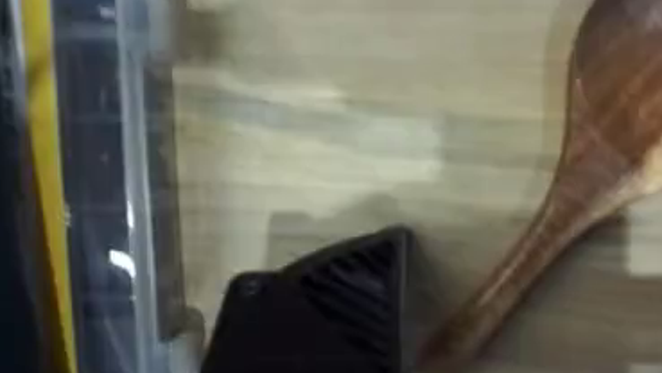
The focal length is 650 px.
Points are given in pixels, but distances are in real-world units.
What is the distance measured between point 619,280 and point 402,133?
0.084 meters

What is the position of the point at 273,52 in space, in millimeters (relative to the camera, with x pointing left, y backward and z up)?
(18, -214, 43)

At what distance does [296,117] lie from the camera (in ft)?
0.700

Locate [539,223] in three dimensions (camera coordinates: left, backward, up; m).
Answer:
(-0.064, -0.194, -0.011)

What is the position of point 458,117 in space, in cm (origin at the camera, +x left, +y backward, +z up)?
(-4.1, -20.5, 2.2)

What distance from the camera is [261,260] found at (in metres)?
0.217

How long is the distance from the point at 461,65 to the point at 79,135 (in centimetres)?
11.2

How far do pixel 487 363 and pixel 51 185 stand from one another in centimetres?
13.9

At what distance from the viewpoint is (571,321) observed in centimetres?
20.2

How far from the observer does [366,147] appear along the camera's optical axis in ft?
0.690

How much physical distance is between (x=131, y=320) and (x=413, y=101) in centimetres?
10.5

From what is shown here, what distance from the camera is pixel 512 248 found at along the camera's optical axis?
0.670ft

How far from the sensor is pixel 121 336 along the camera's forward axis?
0.614ft

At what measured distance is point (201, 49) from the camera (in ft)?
0.715

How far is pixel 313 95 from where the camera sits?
212 millimetres

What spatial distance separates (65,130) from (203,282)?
0.066m

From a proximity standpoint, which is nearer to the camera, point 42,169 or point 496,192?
point 42,169

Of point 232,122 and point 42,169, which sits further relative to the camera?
point 232,122

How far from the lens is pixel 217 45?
0.217 metres

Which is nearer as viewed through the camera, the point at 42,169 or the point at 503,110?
the point at 42,169

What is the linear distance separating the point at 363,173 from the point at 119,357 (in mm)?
89
